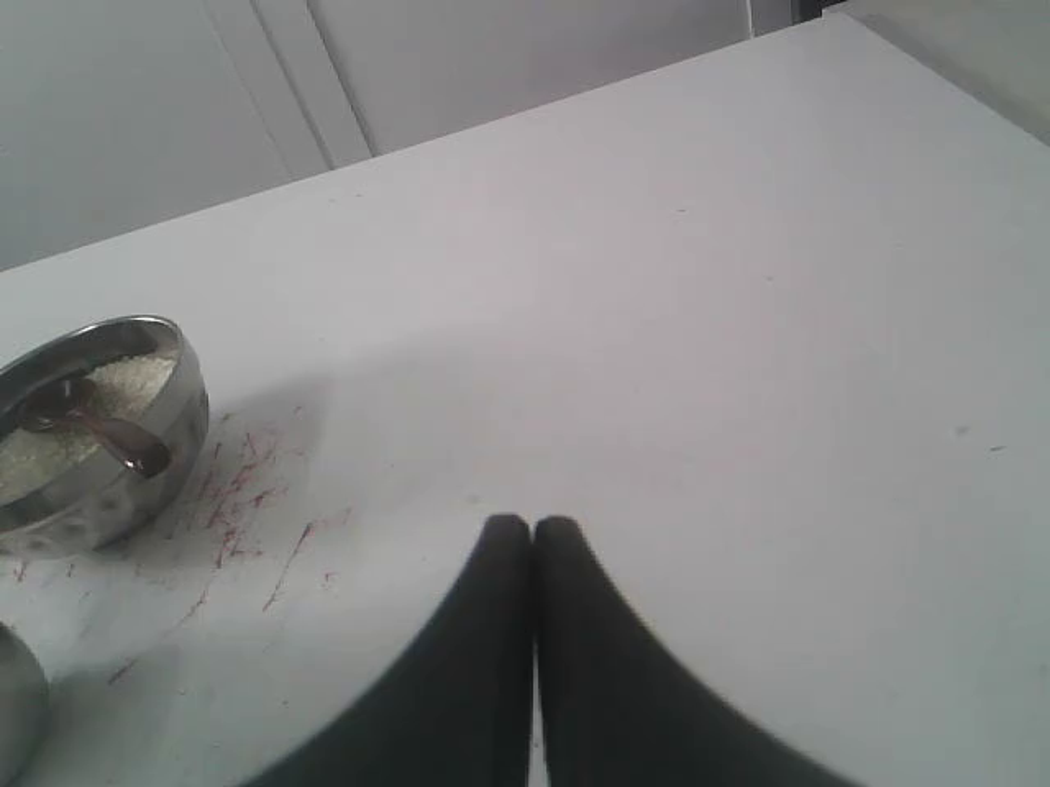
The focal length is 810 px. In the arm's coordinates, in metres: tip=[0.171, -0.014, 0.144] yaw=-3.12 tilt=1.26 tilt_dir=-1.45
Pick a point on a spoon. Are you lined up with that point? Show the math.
Spoon: pixel (100, 428)
Where the gripper would land if lowered vertically: below the image
Error right in the image: about -0.220 m
Error up in the image: about 0.189 m
Image right, in the arm's axes = (cos(yaw), sin(yaw)) = (cos(-3.12), sin(-3.12)) = (-1.000, -0.022)
Image up, in the arm's axes = (-sin(yaw), cos(yaw)) = (0.022, -1.000)
Move = error right * image right + error up * image up = -0.220 * (-1.000, -0.022) + 0.189 * (0.022, -1.000) = (0.224, -0.184) m
New position = tip + move = (0.171, -0.014) + (0.224, -0.184) = (0.395, -0.198) m
Length of the move = sqrt(0.224^2 + (-0.184)^2) = 0.290 m
Lined up (within 0.02 m)? 0.290 >= 0.02, so no
